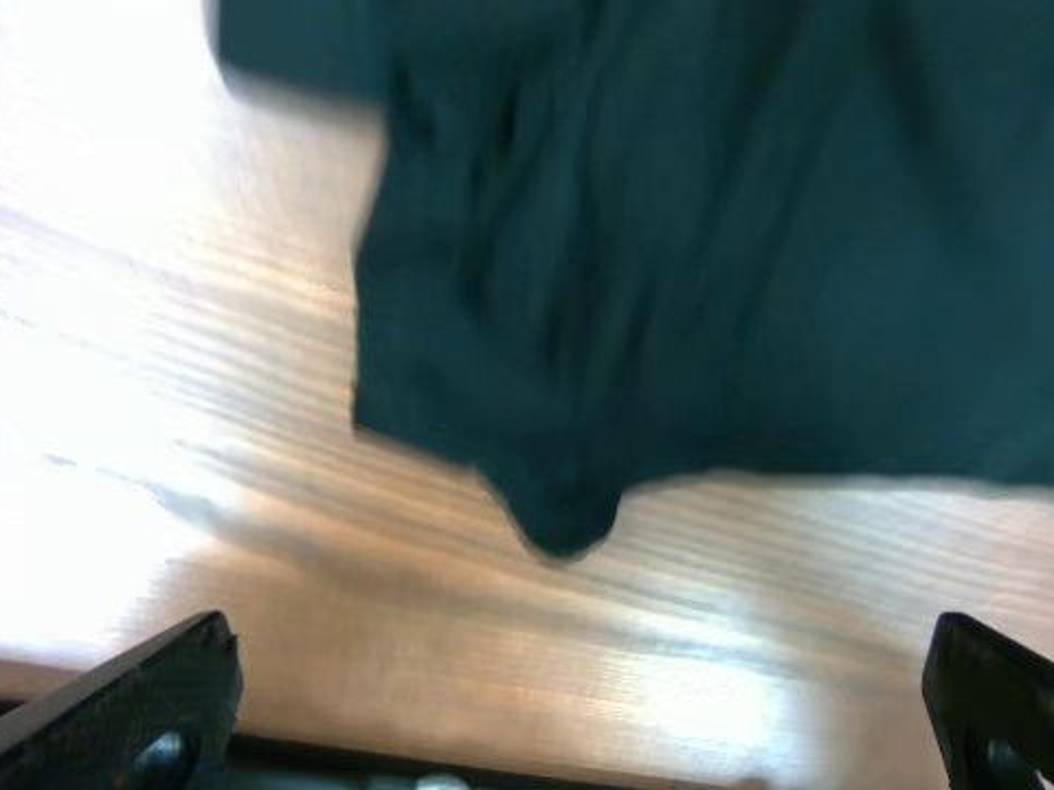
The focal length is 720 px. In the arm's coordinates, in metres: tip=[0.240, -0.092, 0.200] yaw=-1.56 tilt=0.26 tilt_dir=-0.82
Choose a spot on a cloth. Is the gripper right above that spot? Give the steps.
Cloth: pixel (842, 238)
Going straight down, the gripper lands at: (484, 336)
Error right in the picture ≈ 0.157 m
Error up in the picture ≈ 0.041 m
Picture right, in the arm's axes = (cos(yaw), sin(yaw)) = (cos(-1.56), sin(-1.56)) = (0.011, -1.000)
Picture up, in the arm's axes = (-sin(yaw), cos(yaw)) = (1.000, 0.011)
Move = error right × picture right + error up × picture up = 0.157 × (0.011, -1.000) + 0.041 × (1.000, 0.011) = (0.043, -0.157) m
Target = tip + move = (0.240, -0.092) + (0.043, -0.157) = (0.283, -0.249) m
Distance to move = √(0.043² + (-0.157)²) = 0.163 m
Lined up (within 0.02 m)? 0.163 ≥ 0.02, so no
